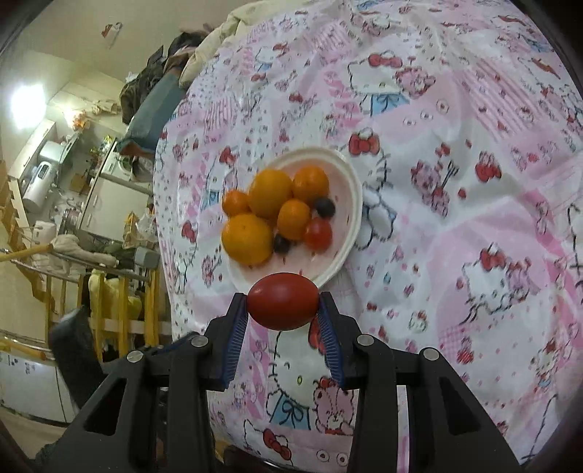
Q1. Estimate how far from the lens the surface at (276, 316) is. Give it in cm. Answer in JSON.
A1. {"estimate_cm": 11.2}

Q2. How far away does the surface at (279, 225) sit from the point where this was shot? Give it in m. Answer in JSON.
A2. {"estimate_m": 0.244}

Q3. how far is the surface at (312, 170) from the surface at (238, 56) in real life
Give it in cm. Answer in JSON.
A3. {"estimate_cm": 51.3}

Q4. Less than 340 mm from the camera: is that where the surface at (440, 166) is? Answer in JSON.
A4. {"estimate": true}

